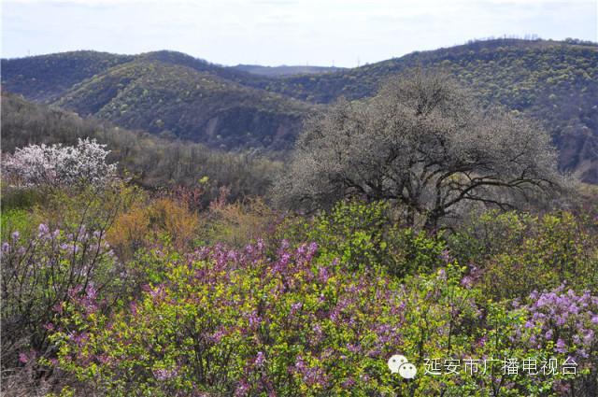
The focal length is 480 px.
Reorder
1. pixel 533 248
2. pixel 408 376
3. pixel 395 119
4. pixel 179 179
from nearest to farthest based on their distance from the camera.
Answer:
pixel 408 376 < pixel 533 248 < pixel 395 119 < pixel 179 179

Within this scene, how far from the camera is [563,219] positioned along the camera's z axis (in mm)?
11062

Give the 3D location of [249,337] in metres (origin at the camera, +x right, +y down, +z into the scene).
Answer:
(-0.55, 1.52, 5.29)

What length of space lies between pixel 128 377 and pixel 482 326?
646cm

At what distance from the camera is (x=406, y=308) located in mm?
5863

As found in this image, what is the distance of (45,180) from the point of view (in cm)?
2486

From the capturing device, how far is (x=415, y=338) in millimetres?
5539

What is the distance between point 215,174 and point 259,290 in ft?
118

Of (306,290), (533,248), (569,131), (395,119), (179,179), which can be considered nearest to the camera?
(306,290)

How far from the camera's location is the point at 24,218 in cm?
1406

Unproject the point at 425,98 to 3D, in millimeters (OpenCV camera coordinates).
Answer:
(4631, -3657, 17672)

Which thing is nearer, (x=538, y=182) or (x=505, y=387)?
(x=505, y=387)

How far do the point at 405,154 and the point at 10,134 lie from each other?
40.4 m

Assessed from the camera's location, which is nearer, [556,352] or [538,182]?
[556,352]

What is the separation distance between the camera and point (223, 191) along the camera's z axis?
31141 mm

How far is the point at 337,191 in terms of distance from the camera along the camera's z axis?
53.4ft

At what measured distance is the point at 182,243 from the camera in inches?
585

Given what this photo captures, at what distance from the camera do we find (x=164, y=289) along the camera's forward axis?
573cm

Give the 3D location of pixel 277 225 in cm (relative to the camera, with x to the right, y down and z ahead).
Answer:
(-57, 70, 1245)

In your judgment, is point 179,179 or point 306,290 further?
point 179,179

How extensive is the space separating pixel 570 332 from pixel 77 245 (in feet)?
25.3

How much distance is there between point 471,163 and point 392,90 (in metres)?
4.60

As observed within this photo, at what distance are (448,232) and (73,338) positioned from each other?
13.5 m
